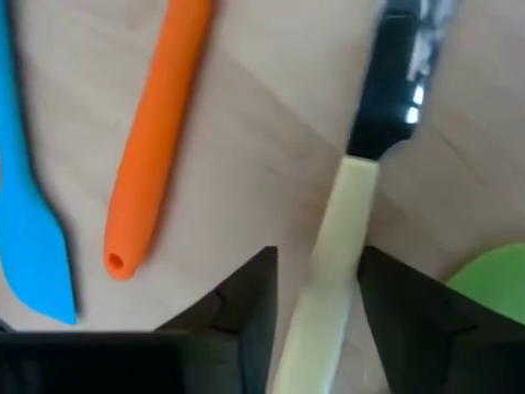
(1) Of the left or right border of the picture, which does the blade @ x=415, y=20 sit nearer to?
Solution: right
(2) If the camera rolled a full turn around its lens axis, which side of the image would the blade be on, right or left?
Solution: right
